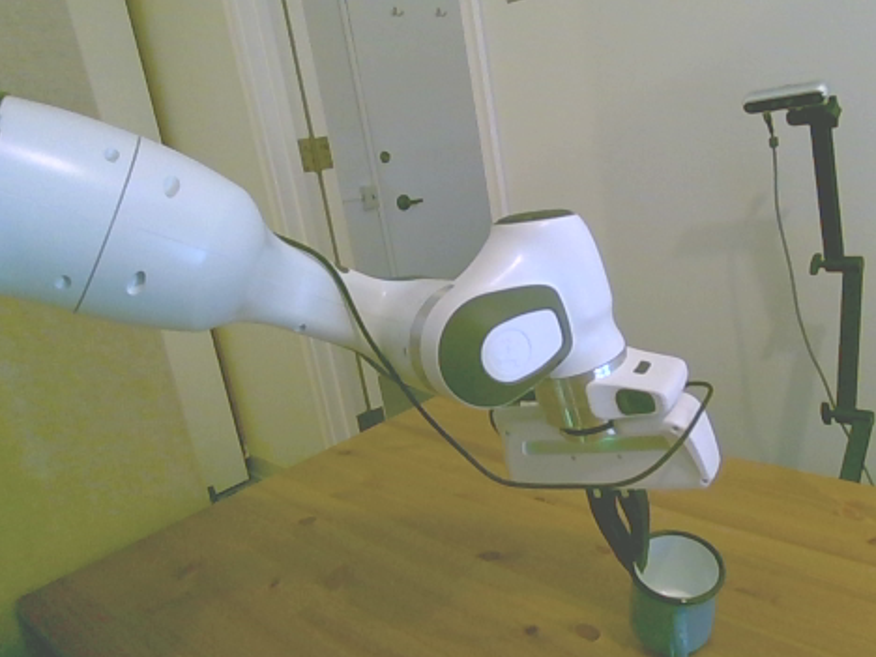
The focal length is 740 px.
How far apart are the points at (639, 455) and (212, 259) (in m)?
0.374
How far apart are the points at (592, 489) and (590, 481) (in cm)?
1.5
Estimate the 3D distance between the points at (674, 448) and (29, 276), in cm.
45.9
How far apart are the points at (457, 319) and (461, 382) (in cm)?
4.6
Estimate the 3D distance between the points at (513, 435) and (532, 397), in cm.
4.1
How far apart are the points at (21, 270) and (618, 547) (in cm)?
51.6
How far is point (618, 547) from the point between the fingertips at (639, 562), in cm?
2.9
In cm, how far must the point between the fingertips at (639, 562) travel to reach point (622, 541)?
3.3
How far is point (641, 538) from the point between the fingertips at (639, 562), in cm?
4.0
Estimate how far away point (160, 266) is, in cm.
40.8
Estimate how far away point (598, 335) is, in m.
0.604
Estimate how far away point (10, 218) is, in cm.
36.9
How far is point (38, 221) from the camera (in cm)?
37.4
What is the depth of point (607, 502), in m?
0.677
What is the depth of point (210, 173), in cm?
43.9
